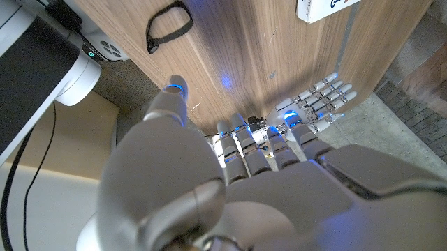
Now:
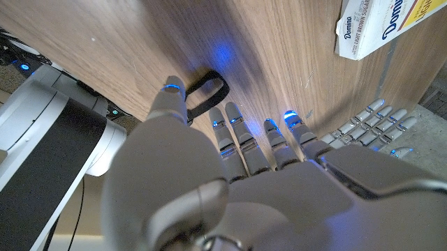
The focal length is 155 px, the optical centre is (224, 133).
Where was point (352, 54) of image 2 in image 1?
[305, 16]
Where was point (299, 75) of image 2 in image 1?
[263, 30]
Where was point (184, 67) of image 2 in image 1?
out of view
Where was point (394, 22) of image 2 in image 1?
out of view
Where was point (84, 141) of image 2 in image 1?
[55, 64]
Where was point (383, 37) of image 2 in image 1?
[332, 5]
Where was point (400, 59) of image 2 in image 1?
[357, 39]
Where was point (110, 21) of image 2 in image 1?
out of view
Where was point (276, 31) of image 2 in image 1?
out of view
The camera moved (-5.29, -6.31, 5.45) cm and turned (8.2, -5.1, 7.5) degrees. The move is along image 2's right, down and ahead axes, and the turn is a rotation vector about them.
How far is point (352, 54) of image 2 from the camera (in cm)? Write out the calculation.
Match in image 1: (305, 16)
Lens distortion: small, but non-square pixels can throw off triangulation
Depth by eye ~ 25.4 cm
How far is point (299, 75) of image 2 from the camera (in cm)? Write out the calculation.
Match in image 1: (263, 30)
Lens distortion: small, but non-square pixels can throw off triangulation
Depth by eye ~ 29.0 cm
